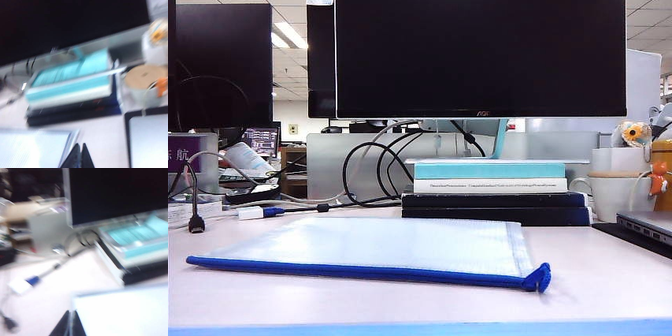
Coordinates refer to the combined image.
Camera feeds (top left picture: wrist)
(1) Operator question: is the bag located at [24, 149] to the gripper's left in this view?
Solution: yep
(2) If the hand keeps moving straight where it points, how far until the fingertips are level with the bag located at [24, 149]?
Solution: 204 mm
